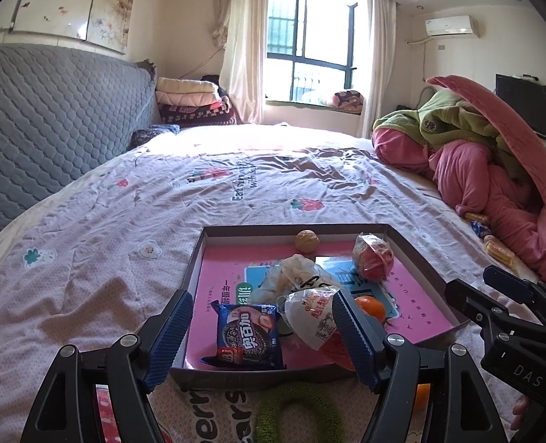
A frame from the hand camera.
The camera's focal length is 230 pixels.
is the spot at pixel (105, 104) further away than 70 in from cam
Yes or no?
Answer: No.
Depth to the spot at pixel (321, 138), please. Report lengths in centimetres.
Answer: 114.8 cm.
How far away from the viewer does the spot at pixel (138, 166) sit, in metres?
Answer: 0.612 m.
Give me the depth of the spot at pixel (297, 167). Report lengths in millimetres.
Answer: 690 mm.
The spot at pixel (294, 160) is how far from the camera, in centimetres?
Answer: 72.3 cm.
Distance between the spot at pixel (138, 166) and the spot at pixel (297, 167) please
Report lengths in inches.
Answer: 19.1 in.
